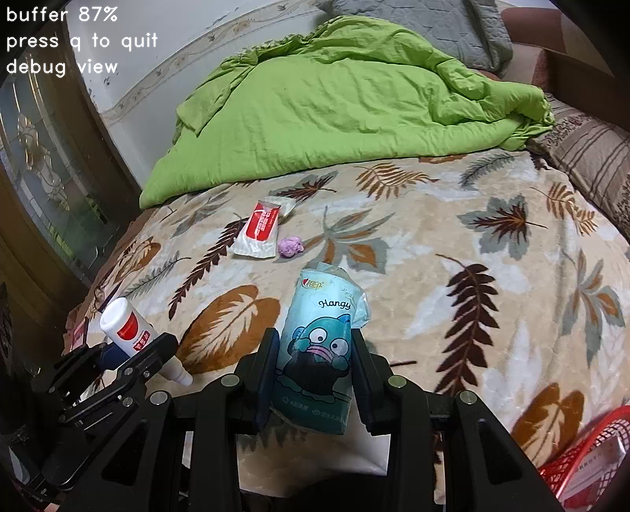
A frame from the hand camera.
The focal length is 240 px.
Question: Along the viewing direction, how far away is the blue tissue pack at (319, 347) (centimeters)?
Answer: 10.4 cm

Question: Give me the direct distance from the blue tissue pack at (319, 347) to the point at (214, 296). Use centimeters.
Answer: 25.5 cm

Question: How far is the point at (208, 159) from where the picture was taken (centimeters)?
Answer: 57.0 cm

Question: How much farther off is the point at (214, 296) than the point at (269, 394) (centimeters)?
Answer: 22.8 cm

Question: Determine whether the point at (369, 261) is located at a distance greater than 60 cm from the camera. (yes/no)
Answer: no

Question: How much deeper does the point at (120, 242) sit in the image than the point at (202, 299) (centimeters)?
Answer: 29.6 cm

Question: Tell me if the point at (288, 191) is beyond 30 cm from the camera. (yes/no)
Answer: yes

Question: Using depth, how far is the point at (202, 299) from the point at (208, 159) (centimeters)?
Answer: 44.9 cm

